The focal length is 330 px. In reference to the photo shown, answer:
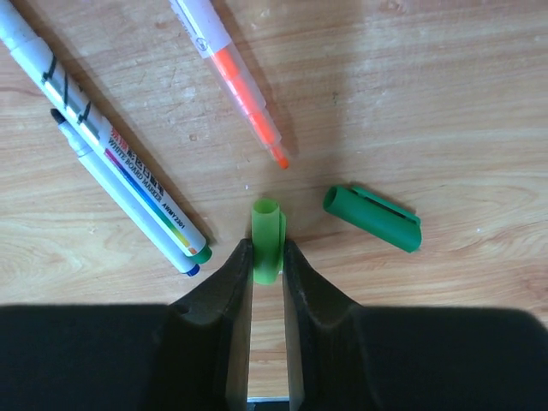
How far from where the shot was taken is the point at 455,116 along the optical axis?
0.11 meters

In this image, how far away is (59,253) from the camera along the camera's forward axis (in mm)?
165

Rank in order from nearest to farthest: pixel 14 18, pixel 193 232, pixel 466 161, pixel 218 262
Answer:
1. pixel 14 18
2. pixel 466 161
3. pixel 193 232
4. pixel 218 262

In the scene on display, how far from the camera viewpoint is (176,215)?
0.440ft

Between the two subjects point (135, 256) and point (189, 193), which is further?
point (135, 256)

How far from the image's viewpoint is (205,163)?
12.7 centimetres

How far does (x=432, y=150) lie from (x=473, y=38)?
0.04 m

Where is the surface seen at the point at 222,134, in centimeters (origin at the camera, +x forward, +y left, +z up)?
(11.9, 1.8, 2.4)

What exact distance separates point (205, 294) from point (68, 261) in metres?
0.12

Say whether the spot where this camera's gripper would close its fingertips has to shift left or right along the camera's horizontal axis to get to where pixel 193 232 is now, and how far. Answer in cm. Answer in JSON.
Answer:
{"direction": "left", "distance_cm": 2.7}

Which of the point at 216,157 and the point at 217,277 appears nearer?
the point at 217,277

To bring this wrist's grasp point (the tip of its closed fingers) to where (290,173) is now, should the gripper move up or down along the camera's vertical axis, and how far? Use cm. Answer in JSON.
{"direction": "up", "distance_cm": 3.1}

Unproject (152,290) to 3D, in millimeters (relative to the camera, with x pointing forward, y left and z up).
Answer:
(179, 64, -47)

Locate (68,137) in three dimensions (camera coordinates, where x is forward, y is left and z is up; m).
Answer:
(0.116, 0.072, 0.023)

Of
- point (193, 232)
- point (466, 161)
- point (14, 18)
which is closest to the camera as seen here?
point (14, 18)

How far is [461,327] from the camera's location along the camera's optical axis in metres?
0.03

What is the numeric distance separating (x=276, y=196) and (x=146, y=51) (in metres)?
0.07

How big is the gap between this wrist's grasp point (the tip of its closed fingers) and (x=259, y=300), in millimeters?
44

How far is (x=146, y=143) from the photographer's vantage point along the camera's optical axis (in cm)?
12.3

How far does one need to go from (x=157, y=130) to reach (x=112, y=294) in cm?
11.2

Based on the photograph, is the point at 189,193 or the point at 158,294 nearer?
the point at 189,193

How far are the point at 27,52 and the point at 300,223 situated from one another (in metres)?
0.11

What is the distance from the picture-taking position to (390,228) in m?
0.13

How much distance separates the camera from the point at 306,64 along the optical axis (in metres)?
0.10

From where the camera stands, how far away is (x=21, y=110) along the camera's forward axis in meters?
0.12

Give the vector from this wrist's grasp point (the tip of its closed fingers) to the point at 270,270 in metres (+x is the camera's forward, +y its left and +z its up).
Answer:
(-0.003, -0.006, -0.010)
